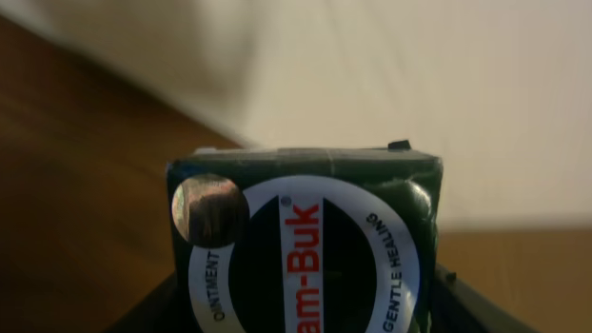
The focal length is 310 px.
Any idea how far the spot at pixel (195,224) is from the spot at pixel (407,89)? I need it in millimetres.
approximately 174 mm

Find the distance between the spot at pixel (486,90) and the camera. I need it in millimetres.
approximately 206 mm

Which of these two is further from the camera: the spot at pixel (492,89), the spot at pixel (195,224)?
the spot at pixel (492,89)

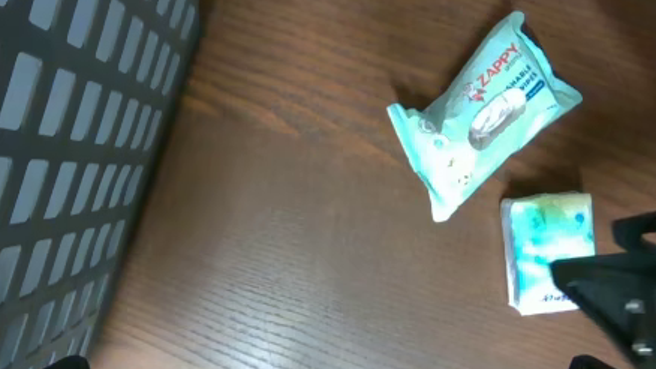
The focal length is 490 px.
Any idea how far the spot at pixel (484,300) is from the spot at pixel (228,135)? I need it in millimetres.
approximately 216 mm

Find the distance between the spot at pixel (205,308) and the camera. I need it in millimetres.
approximately 350 mm

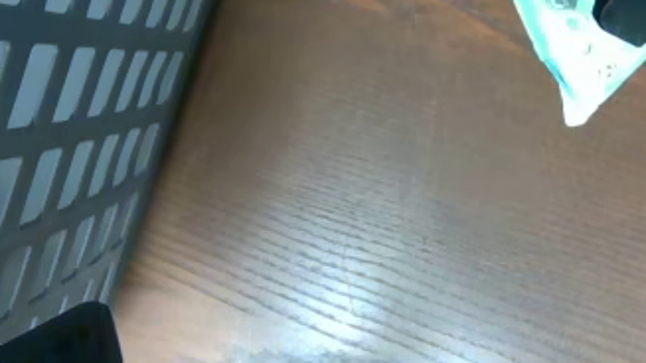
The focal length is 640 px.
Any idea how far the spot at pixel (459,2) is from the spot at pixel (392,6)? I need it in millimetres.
approximately 36 mm

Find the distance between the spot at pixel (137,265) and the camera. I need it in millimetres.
approximately 390 mm

